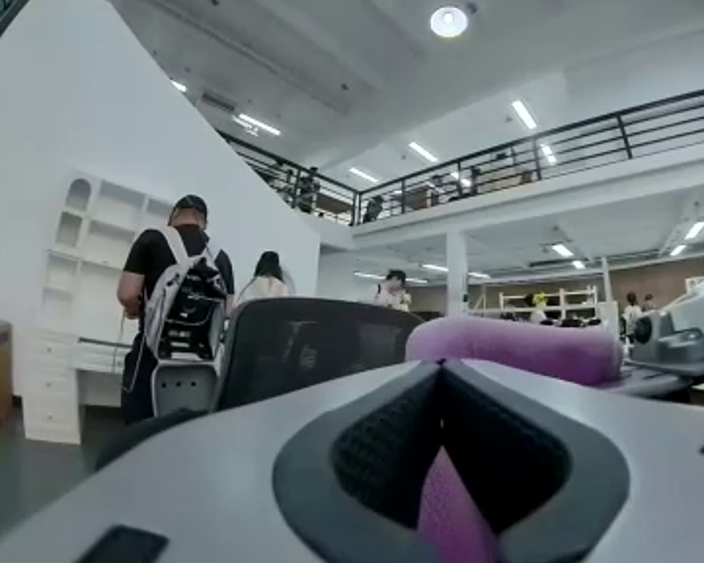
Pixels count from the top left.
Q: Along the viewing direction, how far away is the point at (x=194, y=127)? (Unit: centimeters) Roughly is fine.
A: 260 cm
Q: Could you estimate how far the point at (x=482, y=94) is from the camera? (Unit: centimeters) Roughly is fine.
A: 406 cm
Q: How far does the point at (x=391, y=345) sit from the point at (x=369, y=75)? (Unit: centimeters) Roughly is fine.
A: 629 cm
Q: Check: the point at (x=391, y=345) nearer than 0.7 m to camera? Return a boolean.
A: true
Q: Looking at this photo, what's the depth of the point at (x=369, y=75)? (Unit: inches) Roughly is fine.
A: 200 in
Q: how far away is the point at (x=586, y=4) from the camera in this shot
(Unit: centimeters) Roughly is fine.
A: 227 cm
